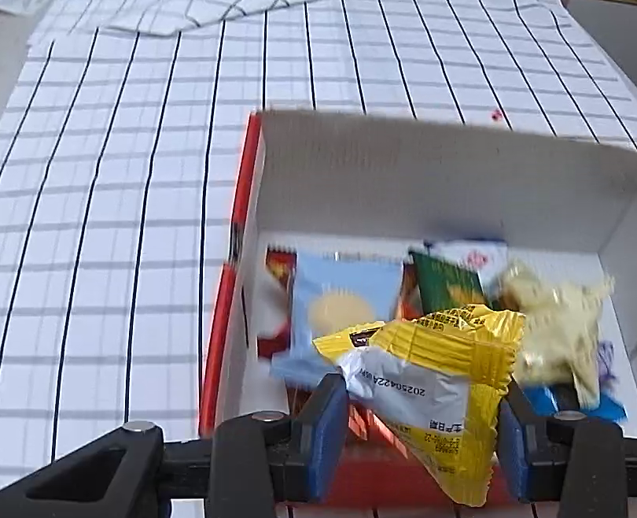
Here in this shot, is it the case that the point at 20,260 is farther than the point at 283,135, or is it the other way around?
the point at 20,260

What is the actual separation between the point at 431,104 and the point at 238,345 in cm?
36.1

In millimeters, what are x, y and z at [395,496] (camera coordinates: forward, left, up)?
(288, -37, -124)

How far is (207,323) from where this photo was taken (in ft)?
1.29

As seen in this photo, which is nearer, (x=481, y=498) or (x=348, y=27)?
(x=481, y=498)

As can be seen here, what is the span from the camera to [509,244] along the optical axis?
44.5 centimetres

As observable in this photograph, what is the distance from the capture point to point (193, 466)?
98mm

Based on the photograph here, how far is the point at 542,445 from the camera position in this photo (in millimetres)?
100

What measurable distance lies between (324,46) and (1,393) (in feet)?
1.55

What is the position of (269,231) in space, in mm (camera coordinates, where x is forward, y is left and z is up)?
(442, 37, 20)

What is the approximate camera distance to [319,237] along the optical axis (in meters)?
0.44

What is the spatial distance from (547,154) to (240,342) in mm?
239

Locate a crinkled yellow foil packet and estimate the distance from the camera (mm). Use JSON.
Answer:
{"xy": [432, 381], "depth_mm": 142}

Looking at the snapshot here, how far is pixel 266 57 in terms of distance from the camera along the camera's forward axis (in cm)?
59.7

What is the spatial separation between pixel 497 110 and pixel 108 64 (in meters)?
0.41

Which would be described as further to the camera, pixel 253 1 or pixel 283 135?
pixel 253 1

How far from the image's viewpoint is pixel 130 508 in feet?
0.24

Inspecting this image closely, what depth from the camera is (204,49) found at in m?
0.60
